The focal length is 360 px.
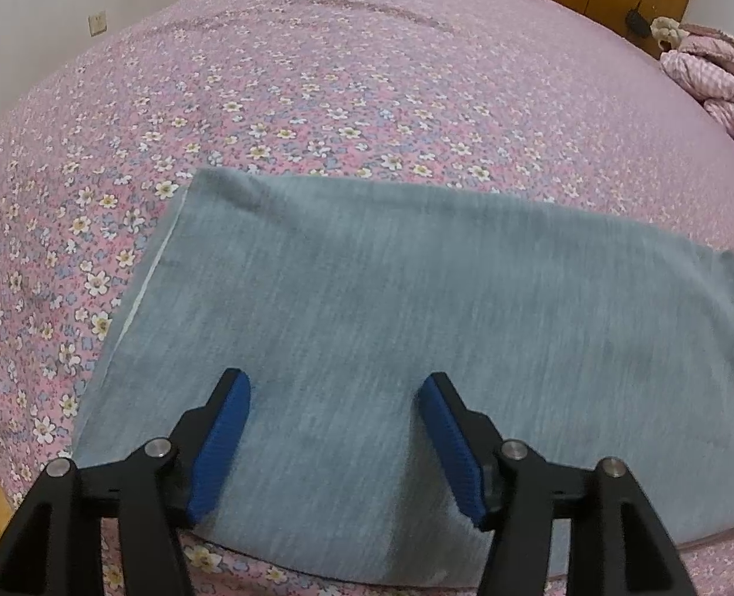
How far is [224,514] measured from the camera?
97 millimetres

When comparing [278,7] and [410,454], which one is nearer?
[410,454]

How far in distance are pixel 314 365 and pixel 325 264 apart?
1.53 inches

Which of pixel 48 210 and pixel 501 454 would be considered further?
pixel 48 210

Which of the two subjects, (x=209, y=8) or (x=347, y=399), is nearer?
(x=347, y=399)

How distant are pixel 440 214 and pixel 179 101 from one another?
0.177 metres

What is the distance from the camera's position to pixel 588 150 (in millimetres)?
223

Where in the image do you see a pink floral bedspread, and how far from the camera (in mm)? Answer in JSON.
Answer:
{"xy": [348, 78], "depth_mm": 214}

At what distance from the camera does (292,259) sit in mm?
137

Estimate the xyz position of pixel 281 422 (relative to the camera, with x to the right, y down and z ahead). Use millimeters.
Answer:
(-28, 41, 113)

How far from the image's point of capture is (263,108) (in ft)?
0.608

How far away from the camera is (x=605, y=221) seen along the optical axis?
15.8cm

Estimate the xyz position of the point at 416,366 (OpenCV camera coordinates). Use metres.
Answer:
(0.018, 0.024, 0.126)

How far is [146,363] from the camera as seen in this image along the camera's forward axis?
0.375ft

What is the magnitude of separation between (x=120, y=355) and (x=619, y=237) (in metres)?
0.236

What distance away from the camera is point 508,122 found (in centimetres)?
21.5

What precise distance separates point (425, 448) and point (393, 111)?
18.4 cm

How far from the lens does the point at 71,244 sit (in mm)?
129
